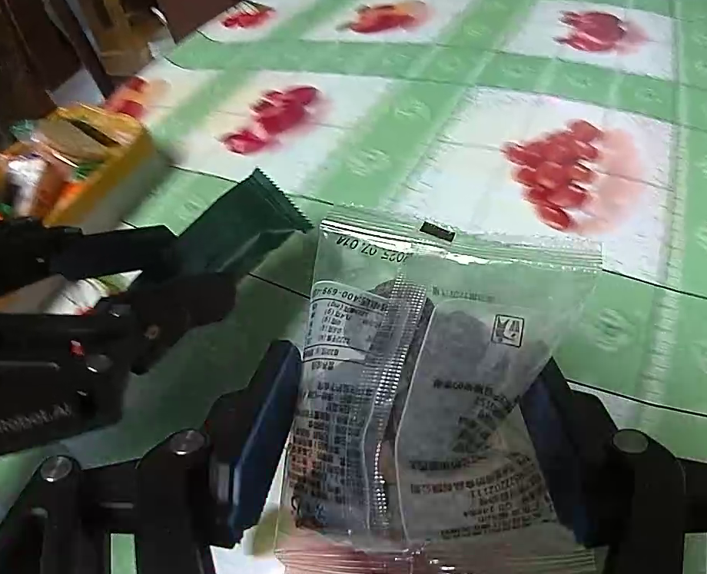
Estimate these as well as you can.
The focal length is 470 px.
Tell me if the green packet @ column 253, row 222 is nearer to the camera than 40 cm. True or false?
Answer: true
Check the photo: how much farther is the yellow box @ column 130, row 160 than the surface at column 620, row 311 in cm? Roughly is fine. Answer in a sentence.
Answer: Measured from the camera, the yellow box @ column 130, row 160 sits behind the surface at column 620, row 311 by 11 cm.
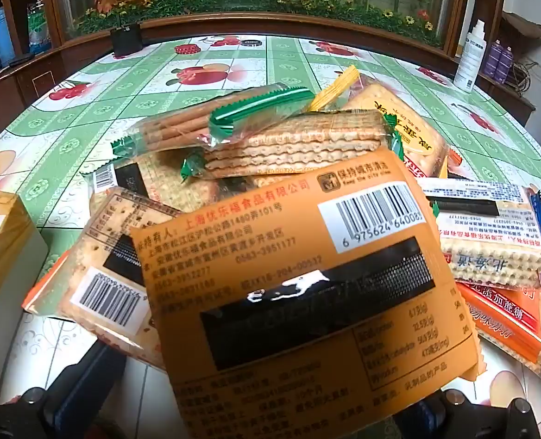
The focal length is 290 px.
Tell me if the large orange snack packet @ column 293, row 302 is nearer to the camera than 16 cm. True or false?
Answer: true
